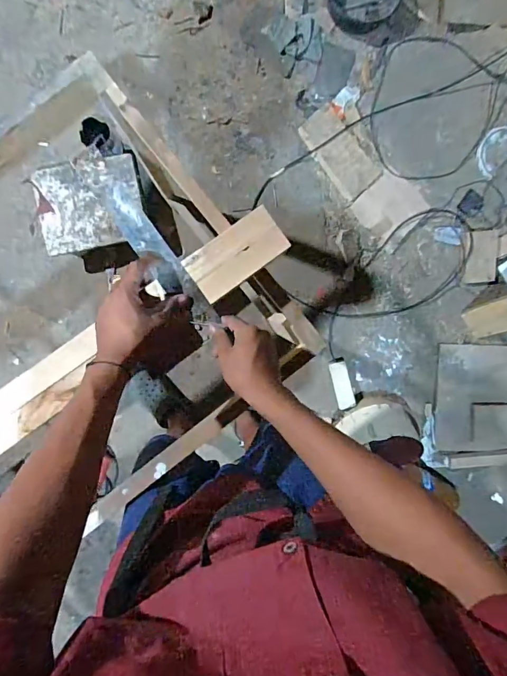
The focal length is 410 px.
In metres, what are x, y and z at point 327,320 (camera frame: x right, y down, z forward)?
(0.256, -0.059, 1.428)

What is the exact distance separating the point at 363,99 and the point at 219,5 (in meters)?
0.573

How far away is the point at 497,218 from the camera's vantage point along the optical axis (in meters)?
1.423

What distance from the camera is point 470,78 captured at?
4.770 ft

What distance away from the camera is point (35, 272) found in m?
1.394

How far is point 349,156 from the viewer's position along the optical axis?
1.403 metres

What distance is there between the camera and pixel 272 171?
138.0cm

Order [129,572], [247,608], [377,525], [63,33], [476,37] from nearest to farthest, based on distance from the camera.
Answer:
[247,608] → [377,525] → [129,572] → [63,33] → [476,37]

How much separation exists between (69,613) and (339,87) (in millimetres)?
1594

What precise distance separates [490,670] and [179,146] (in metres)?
1.484

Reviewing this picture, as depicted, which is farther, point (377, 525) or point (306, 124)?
point (306, 124)

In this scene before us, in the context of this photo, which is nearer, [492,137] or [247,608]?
[247,608]

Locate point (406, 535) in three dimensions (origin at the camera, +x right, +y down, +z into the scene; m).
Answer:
(0.137, 0.177, 0.371)

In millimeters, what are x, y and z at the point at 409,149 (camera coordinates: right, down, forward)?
(537, -652, 1427)

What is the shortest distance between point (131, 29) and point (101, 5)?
119mm

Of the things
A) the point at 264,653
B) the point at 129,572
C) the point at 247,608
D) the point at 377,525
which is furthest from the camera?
the point at 129,572

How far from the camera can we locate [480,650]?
0.839 ft

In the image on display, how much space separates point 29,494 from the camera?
13.70 inches

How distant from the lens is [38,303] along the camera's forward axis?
4.531ft

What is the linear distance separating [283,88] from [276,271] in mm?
614

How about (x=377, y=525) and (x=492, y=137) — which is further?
(x=492, y=137)

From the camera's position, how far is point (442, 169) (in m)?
1.434

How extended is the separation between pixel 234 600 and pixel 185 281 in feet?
1.253
